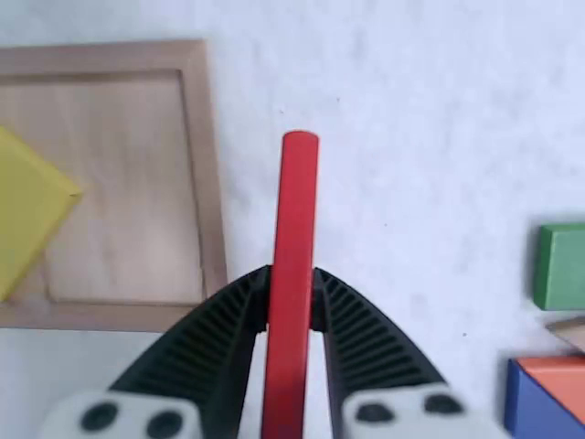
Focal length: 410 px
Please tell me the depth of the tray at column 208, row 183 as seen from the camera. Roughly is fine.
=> 184mm
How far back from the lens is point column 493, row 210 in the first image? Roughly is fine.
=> 182mm
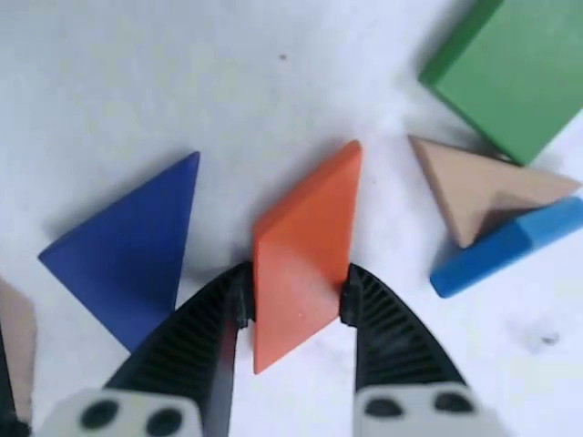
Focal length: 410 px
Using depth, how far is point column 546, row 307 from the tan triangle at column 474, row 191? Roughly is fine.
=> 69mm
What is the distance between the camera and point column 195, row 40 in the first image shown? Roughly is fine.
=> 172mm
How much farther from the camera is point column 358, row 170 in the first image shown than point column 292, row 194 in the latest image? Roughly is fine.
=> 60mm
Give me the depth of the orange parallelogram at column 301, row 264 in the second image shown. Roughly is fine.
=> 129mm
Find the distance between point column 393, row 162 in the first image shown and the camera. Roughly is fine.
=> 180mm
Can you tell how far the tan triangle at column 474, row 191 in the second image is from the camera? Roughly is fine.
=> 122mm
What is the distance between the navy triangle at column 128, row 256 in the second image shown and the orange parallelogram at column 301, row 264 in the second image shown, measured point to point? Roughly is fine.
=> 54mm
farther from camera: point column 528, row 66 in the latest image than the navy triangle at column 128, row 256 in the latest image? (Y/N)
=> N
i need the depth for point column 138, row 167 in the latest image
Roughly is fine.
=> 116mm
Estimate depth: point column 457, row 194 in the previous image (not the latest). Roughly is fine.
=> 181mm
